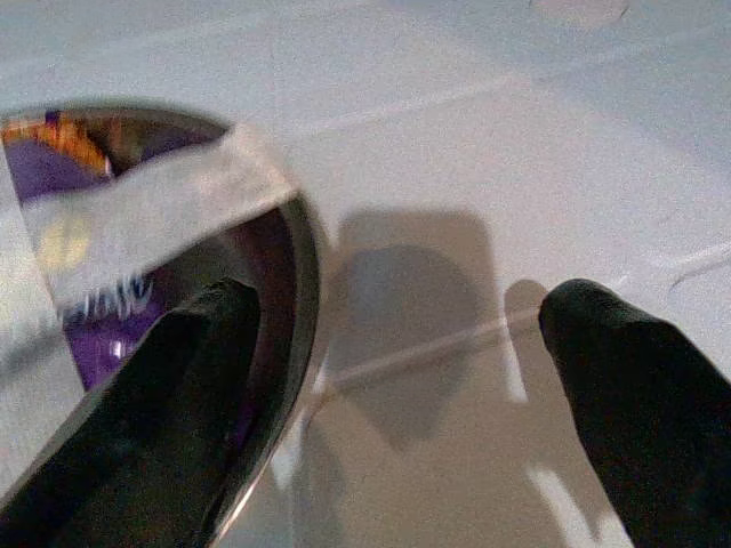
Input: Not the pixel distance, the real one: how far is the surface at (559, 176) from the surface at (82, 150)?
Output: 6.6 inches
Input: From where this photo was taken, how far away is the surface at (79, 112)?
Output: 6.1 inches
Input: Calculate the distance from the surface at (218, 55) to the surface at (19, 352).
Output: 7.3 inches
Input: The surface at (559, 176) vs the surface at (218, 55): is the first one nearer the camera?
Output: yes
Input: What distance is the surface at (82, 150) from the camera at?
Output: 6.1 inches
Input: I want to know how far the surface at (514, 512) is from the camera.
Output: 4.1 inches
